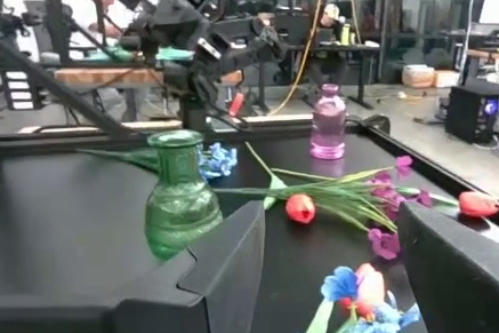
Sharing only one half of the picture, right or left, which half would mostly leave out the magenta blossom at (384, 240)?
left
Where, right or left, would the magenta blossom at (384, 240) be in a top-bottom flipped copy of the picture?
right
